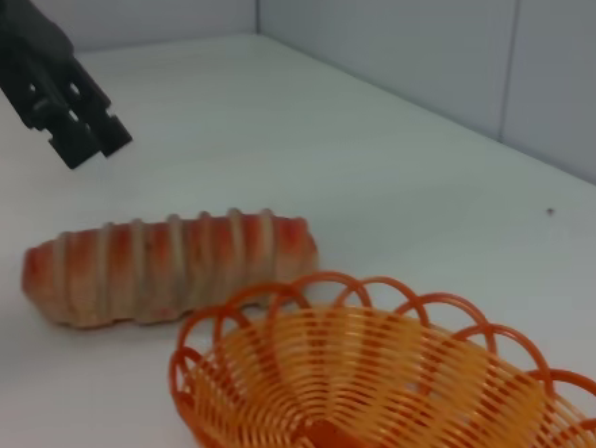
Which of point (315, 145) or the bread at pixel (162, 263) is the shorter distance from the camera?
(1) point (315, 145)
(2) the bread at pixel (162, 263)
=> (2) the bread at pixel (162, 263)
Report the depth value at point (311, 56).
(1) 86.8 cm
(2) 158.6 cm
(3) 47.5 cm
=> (1) 86.8 cm
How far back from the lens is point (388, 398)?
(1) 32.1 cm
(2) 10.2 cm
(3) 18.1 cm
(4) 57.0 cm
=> (1) 32.1 cm
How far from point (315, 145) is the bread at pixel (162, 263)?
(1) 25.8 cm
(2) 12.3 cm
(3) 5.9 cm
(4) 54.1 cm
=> (1) 25.8 cm
